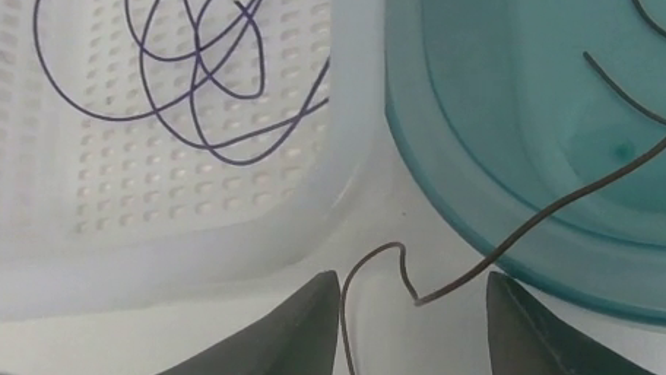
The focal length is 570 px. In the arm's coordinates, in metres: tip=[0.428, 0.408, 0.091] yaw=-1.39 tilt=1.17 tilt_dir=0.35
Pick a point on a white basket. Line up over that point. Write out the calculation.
White basket: at (76, 213)
Going straight down, the gripper lands at: (481, 318)
Error right in the picture ≈ -0.208 m
Error up in the picture ≈ 0.060 m
Picture right, in the arm's axes = (cos(yaw), sin(yaw)) = (cos(-1.39), sin(-1.39)) = (0.180, -0.984)
Picture up, in the arm's axes = (-sin(yaw), cos(yaw)) = (0.984, 0.180)
Move = error right * picture right + error up * picture up = -0.208 * (0.180, -0.984) + 0.060 * (0.984, 0.180) = (0.022, 0.215) m
New position = tip + move = (0.428, 0.408) + (0.022, 0.215) = (0.450, 0.623) m
Distance to move = sqrt(0.022^2 + 0.215^2) = 0.216 m
Lined up already (within 0.02 m)? 0.216 >= 0.02, so no
